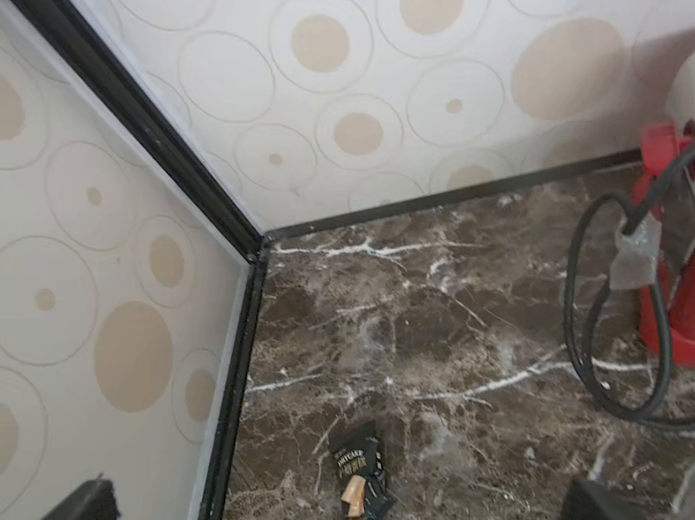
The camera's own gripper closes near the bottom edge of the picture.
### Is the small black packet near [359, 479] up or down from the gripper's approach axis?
Down.

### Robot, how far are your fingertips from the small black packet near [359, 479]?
33cm.

